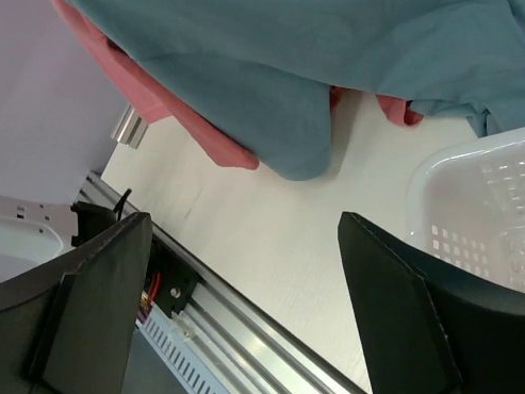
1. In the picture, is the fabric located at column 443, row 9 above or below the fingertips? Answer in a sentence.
In the picture, the fabric located at column 443, row 9 is above the fingertips.
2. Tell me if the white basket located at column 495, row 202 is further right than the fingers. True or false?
true
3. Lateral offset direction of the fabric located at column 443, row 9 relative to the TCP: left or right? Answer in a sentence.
The side of the gripper that the fabric located at column 443, row 9 is on is the right.
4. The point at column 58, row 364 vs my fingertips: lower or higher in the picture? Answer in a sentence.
In the picture, the point at column 58, row 364 appears lower than the fingertips.
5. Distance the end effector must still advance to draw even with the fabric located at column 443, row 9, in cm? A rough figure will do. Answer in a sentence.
The remaining forward travel before the fingers are even with the fabric located at column 443, row 9 is 29cm.
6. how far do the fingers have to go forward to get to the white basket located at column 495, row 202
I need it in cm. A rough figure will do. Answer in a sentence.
Along the tool axis, the white basket located at column 495, row 202 sits beyond the tool tip by 10cm.
